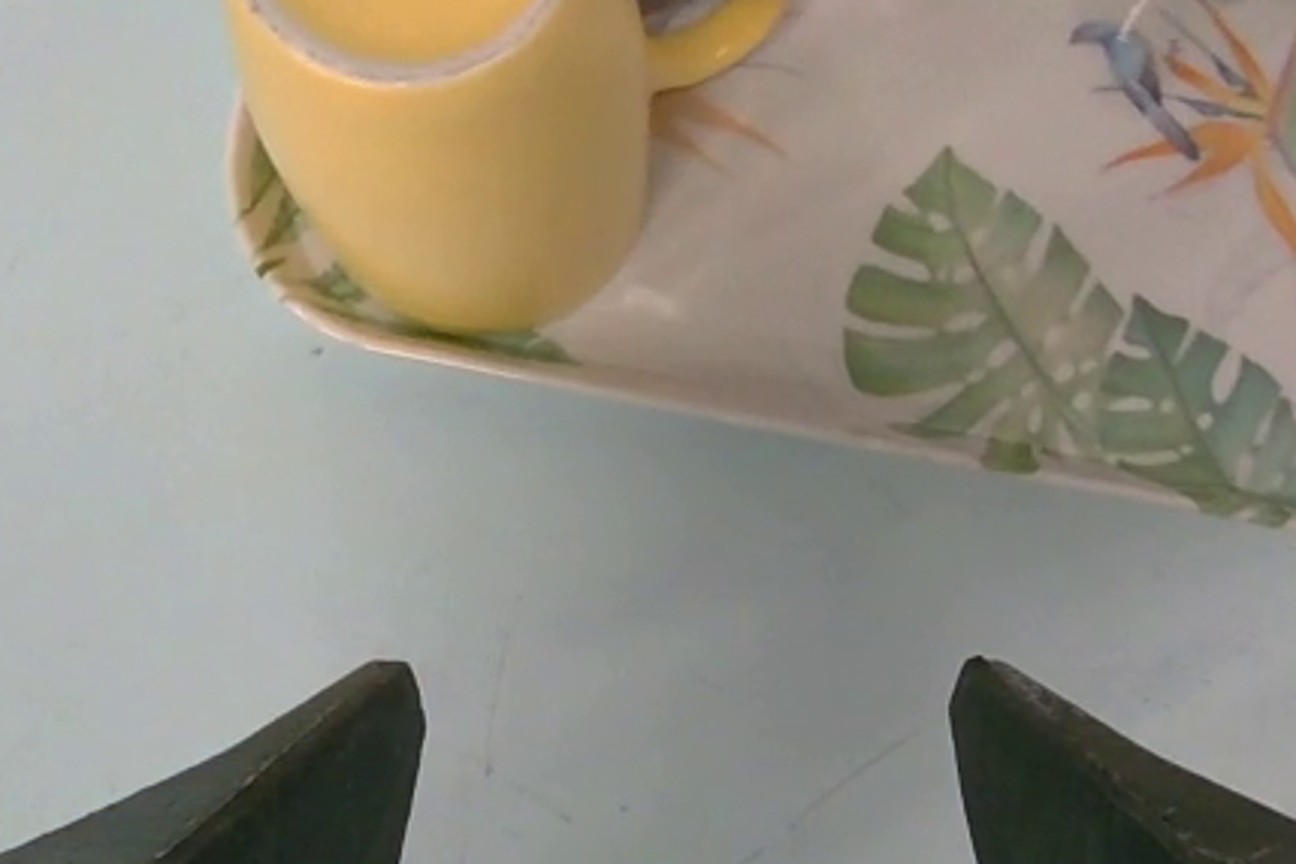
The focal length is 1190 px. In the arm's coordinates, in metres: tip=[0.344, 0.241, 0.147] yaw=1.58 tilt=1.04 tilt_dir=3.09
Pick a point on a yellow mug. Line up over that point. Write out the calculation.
Yellow mug: at (454, 70)
Where the gripper would land: (635, 709)
Offset right in the picture ≈ -0.032 m
Offset up in the picture ≈ 0.095 m
Picture right, in the arm's axes = (cos(yaw), sin(yaw)) = (cos(1.58), sin(1.58)) = (-0.009, 1.000)
Picture up, in the arm's axes = (-sin(yaw), cos(yaw)) = (-1.000, -0.009)
Move = offset right × picture right + offset up × picture up = -0.032 × (-0.009, 1.000) + 0.095 × (-1.000, -0.009) = (-0.095, -0.033) m
Goal = tip + move = (0.344, 0.241) + (-0.095, -0.033) = (0.249, 0.208) m
Length of the move = √((-0.095)² + (-0.033)²) = 0.101 m
Already lined up (within 0.02 m)? 0.101 ≥ 0.02, so no
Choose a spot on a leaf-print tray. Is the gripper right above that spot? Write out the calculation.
Leaf-print tray: at (1013, 216)
Where the gripper would land: (635, 709)
Offset right in the picture ≈ 0.094 m
Offset up in the picture ≈ 0.120 m
Picture right, in the arm's axes = (cos(yaw), sin(yaw)) = (cos(1.58), sin(1.58)) = (-0.009, 1.000)
Picture up, in the arm's axes = (-sin(yaw), cos(yaw)) = (-1.000, -0.009)
Move = offset right × picture right + offset up × picture up = 0.094 × (-0.009, 1.000) + 0.120 × (-1.000, -0.009) = (-0.121, 0.093) m
Goal = tip + move = (0.344, 0.241) + (-0.121, 0.093) = (0.223, 0.334) m
Length of the move = √((-0.121)² + 0.093²) = 0.153 m
Lined up (within 0.02 m)? 0.153 ≥ 0.02, so no
